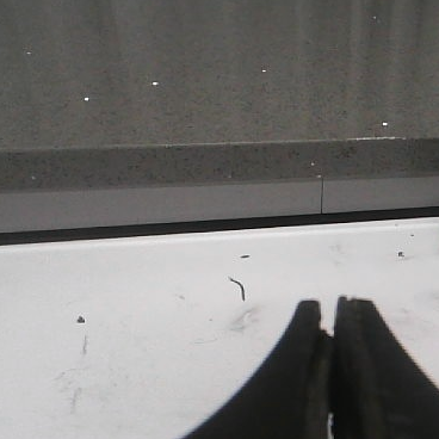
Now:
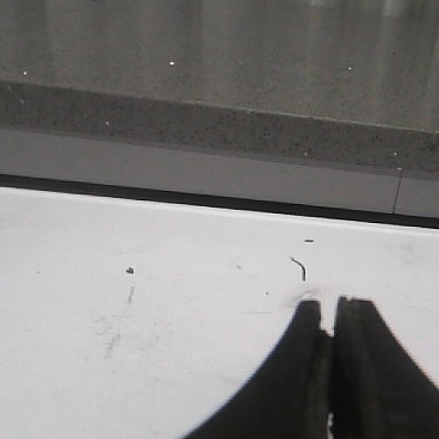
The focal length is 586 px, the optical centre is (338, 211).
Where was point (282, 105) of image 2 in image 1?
[199, 133]
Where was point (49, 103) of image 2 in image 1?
out of view
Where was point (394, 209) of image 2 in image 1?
[321, 209]
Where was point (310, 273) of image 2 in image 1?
[249, 292]
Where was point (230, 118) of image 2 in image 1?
[151, 156]
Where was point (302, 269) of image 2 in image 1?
[241, 288]
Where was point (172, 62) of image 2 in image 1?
[86, 97]
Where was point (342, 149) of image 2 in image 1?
[263, 167]
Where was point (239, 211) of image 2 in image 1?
[176, 236]
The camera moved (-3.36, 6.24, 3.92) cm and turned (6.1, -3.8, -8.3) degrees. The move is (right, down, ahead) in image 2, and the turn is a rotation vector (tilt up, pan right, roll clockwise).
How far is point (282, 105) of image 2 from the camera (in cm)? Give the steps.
Same point in image 1: (199, 133)
Lens distortion: small
Without the rotation = (199, 133) rotated by (-6.1, 3.8, 8.3) degrees = (248, 180)
Parallax in y = 180 − 105 = 75 px
Pixels from centre = 180 − 211 = -31 px
Depth = (focal length × move down − pixels from centre × move ahead) / parallax = (586 × 6.24 − (-31) × 3.92) / 75 = (3656.64 − (-121.52)) / 75 = 3778.16 / 75 = 50.4 cm
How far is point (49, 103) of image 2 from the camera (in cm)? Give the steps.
Same point in image 1: out of view, so can't triangulate
Depth by eye ≈ 46.2 cm
